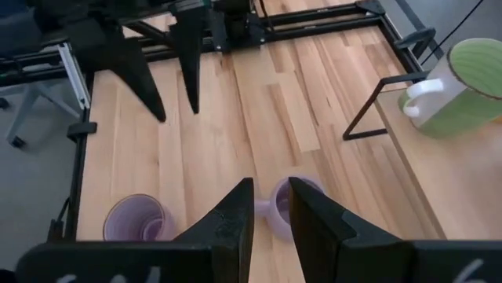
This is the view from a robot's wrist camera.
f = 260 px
Prompt: Plotting raw top-origin pixel (x, y) centers on a standard y-up chart, which point sits nearer the chart's bottom, the handle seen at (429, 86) or the lilac ribbed mug seen at (278, 209)?
Response: The handle.

Prompt: Would the handle be cut away before the middle if you cropped the photo bit by bit from its right side?
Response: Yes.

Prompt: Suppose you tipped the photo onto its side so its top edge faced right. Which of the handle or the lilac ribbed mug seen at (278, 209) would sit nearer the left edge?
Response: The lilac ribbed mug.

Prompt: Would the handle be cut away before the middle if you cropped the photo bit by bit from its left side?
Response: No.

Prompt: Does the green mug seen at (452, 102) sit sideways between the lilac ribbed mug seen at (278, 209) and the image's right edge?
Response: Yes.

Prompt: Where should a robot be, left or right of the green mug seen at (452, 102), to push it away from the side edge of the picture it's nearest?
Response: Right.

